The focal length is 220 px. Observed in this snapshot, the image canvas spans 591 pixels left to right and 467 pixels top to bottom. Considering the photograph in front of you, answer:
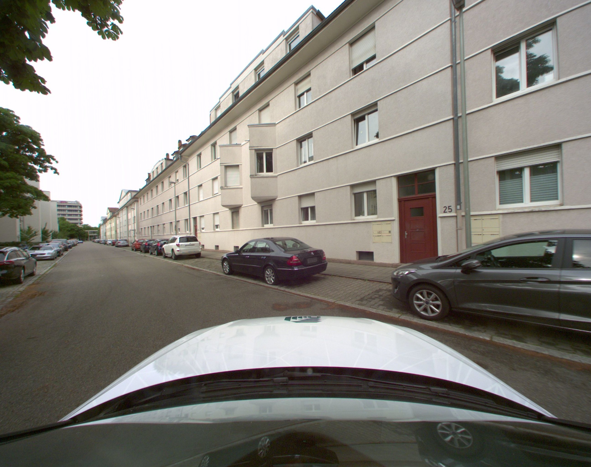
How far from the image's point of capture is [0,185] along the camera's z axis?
21.3 m

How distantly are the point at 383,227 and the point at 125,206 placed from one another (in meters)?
70.8

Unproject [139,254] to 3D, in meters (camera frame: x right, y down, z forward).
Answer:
(-16.66, 2.25, 23.02)

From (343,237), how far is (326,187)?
2.49 meters

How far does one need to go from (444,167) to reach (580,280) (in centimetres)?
527

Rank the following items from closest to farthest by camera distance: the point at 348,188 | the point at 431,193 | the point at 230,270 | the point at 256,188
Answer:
the point at 431,193 → the point at 230,270 → the point at 348,188 → the point at 256,188

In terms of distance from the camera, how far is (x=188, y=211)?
24120mm

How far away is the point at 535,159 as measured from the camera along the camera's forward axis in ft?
19.0

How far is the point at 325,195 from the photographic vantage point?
10501 mm

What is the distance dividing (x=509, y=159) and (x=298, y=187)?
26.8 ft

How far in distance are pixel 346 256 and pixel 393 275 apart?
5.15 m

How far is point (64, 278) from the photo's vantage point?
9.71 metres

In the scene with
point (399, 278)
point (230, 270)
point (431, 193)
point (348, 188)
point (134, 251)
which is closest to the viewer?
point (399, 278)

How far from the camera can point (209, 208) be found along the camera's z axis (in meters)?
20.7

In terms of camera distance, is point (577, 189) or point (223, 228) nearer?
point (577, 189)

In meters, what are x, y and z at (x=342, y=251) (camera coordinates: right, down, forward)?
(1.90, 0.87, 9.91)

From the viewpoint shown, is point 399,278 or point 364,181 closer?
point 399,278

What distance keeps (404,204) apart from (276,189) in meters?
7.32

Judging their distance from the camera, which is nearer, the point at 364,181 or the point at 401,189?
the point at 401,189

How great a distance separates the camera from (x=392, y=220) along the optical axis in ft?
27.2

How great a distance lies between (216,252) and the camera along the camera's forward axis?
19.0 meters

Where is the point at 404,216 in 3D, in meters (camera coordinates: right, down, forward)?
(3.86, -0.58, 8.15)

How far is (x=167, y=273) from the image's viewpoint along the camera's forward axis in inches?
389
